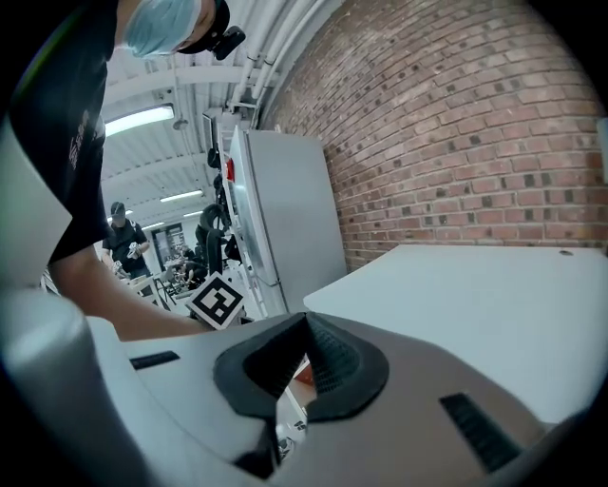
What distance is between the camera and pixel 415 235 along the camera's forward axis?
1.975 ft

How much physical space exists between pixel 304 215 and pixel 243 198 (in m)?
0.349

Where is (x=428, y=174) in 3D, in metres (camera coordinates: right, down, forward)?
(0.536, -0.285, 0.479)

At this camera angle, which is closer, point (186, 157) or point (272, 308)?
point (272, 308)

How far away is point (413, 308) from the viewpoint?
24.5 centimetres

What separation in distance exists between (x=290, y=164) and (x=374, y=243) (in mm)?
685

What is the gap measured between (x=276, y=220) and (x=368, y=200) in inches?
20.98

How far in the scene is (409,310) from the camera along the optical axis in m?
0.244

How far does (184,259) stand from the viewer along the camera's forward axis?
4.078 m

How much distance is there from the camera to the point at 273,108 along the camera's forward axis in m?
1.404

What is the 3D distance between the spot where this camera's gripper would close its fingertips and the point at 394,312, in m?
0.265

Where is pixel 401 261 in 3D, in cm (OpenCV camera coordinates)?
(36.8, 8.1, 49.1)

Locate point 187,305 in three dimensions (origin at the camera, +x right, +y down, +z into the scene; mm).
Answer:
(-154, 86, 146)

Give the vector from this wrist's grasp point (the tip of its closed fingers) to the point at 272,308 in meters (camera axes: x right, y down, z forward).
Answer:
(-0.200, 0.371, 0.718)

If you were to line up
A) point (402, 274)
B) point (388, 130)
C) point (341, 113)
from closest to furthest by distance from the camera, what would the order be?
point (402, 274) → point (388, 130) → point (341, 113)

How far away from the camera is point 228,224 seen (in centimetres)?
87.8

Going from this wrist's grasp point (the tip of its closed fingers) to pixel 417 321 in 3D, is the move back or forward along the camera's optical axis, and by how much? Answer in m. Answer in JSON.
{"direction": "forward", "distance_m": 0.102}

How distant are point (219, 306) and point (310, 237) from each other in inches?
27.01

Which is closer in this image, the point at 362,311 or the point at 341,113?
the point at 362,311

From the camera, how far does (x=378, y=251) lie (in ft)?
2.660

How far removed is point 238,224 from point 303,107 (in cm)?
115.0

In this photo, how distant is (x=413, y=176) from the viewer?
0.539 meters

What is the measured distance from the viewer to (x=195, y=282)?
3.277m

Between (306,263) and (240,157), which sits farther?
(306,263)

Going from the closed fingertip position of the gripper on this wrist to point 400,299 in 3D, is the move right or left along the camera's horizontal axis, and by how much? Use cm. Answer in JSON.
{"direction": "right", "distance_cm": 23.1}

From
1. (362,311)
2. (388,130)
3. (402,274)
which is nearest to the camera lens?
(362,311)

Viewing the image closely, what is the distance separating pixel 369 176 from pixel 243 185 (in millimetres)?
684
